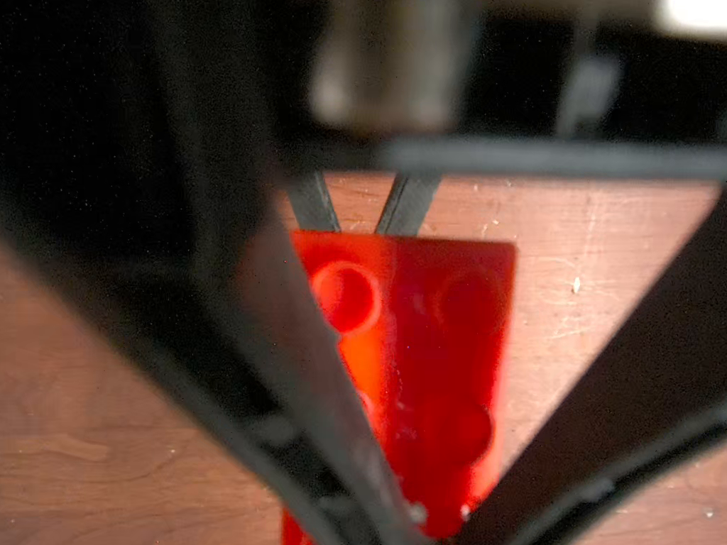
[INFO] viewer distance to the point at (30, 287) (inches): 7.9
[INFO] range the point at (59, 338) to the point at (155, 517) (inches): 3.3
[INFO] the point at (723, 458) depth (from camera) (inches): 8.4
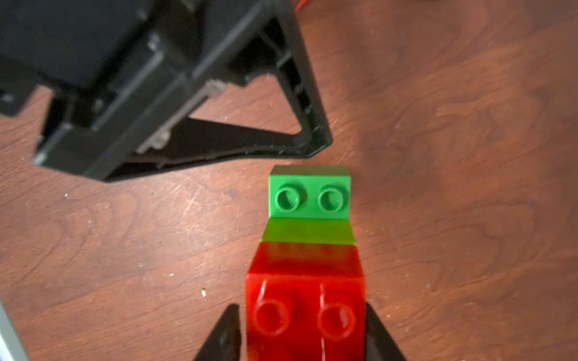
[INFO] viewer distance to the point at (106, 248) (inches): 9.2
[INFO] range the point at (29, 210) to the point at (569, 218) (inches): 15.6
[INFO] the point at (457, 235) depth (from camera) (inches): 8.4
